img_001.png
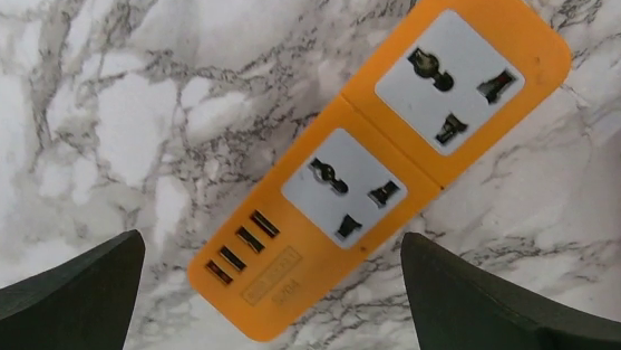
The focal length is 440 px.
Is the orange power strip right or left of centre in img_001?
right

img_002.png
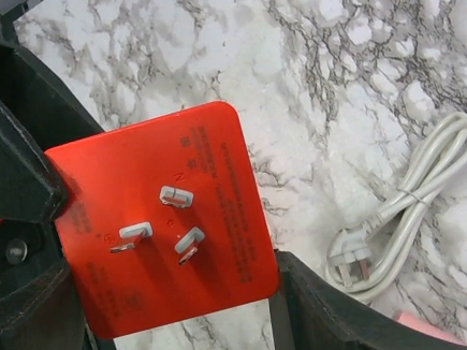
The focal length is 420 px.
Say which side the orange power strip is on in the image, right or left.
left

